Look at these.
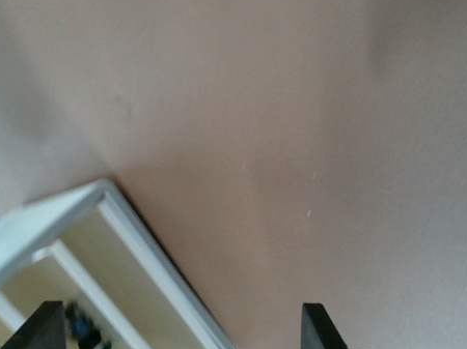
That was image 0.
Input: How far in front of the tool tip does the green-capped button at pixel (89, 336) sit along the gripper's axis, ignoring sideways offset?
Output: approx. 13 in
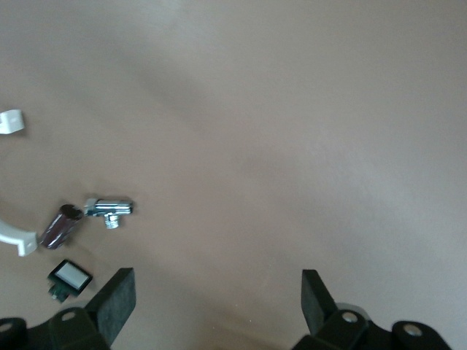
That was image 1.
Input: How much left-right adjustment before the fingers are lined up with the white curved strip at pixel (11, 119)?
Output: left by 10 in
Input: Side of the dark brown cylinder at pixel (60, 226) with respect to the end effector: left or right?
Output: left
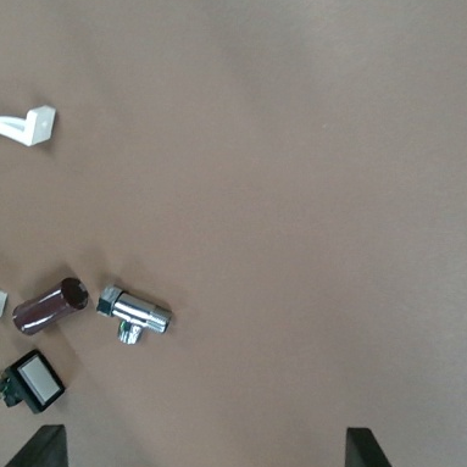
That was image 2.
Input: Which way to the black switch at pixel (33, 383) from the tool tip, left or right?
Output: left
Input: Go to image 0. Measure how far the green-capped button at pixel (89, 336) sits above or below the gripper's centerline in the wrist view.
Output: down by 7 in
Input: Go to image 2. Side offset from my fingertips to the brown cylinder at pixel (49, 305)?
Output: left by 6 in
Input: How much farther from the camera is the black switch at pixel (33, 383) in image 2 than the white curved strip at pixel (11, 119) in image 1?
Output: 3 in
